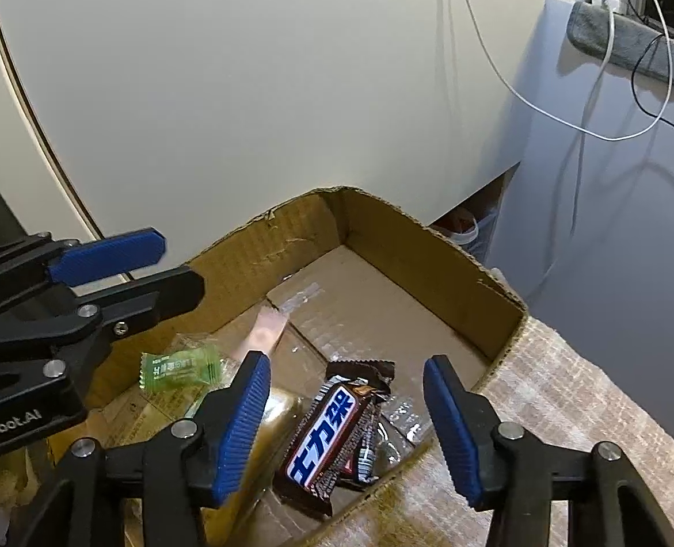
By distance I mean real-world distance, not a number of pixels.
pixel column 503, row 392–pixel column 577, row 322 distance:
0.608 meters.
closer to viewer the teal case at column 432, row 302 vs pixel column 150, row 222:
No teal case in view.
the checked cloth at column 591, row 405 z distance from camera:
0.179 meters.
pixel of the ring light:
Not in the image.
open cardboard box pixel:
column 415, row 236
